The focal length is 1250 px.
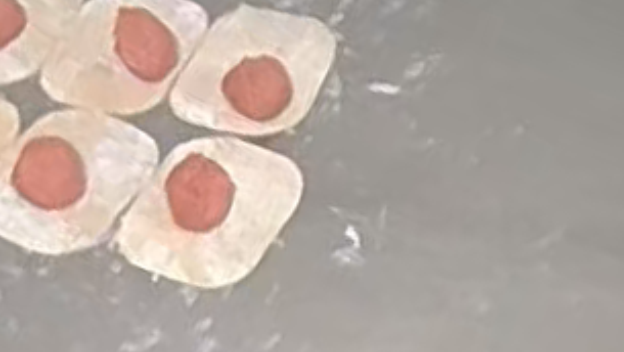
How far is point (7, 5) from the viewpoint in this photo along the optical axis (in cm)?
71.0

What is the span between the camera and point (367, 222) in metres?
0.61

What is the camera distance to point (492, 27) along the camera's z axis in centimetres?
67.3

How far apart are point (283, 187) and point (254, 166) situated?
0.064ft

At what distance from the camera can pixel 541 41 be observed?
0.66 meters

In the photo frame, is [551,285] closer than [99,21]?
Yes

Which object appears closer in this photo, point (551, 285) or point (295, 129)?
point (551, 285)

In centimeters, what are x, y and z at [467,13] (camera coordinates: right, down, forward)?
(8.5, -8.9, 68.0)

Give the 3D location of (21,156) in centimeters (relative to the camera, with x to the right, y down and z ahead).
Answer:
(-14.5, -0.9, 64.6)

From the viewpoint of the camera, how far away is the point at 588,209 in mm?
599

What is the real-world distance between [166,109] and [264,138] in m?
0.06

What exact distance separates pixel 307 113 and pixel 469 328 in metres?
0.15

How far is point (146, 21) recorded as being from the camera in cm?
67.6

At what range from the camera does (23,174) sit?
63.7 centimetres

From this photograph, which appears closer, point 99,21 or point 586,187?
point 586,187

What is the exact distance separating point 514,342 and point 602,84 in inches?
6.27

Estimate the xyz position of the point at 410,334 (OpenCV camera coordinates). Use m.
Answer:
(0.045, 0.073, 0.573)

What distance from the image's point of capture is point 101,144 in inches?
25.61

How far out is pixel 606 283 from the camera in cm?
57.6

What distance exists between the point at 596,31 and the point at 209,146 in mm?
215

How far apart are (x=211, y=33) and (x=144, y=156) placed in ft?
0.27
